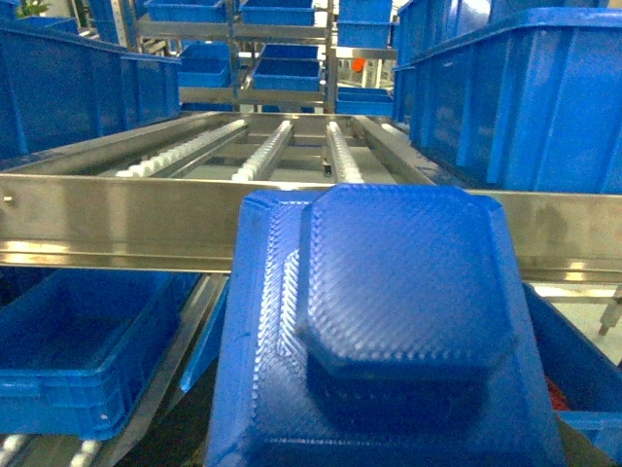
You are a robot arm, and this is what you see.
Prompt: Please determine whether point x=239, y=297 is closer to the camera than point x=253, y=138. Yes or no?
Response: Yes

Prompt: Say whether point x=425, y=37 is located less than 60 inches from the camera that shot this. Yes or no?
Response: Yes

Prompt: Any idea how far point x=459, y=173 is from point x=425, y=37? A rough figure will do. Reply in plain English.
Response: A string stretched from point x=459, y=173 to point x=425, y=37 would measure 22 inches.

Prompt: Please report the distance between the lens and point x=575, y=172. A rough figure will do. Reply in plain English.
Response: Point x=575, y=172 is at a depth of 15 inches.

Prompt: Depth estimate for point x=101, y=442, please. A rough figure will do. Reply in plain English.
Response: Relative to the camera, point x=101, y=442 sits at a depth of 29 inches.

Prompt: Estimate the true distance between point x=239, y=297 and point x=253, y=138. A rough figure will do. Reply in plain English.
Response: Between point x=239, y=297 and point x=253, y=138, the distance is 47 inches.

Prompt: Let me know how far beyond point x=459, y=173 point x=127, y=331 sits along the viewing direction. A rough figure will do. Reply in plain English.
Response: How much farther point x=127, y=331 is than point x=459, y=173 from the camera: 12 inches.

